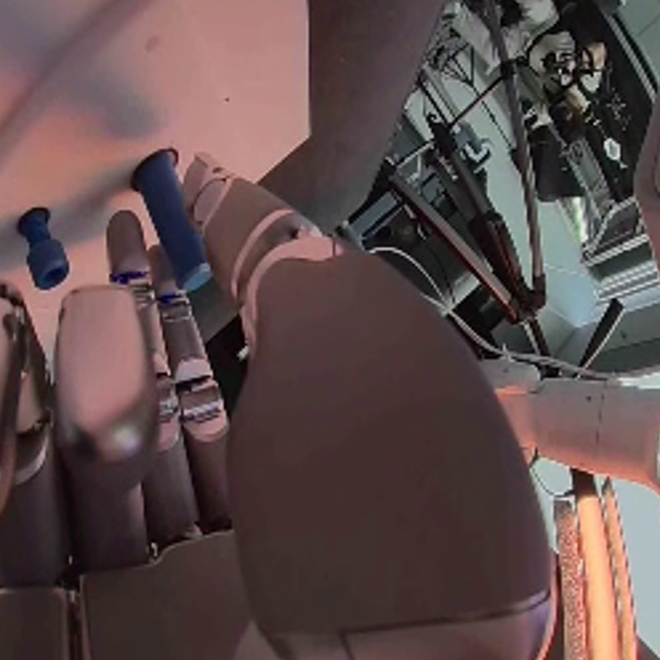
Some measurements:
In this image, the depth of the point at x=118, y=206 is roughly 12 cm.
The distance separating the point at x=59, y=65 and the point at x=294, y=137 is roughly 17 cm.
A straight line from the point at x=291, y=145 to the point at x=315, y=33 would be 8 cm long.
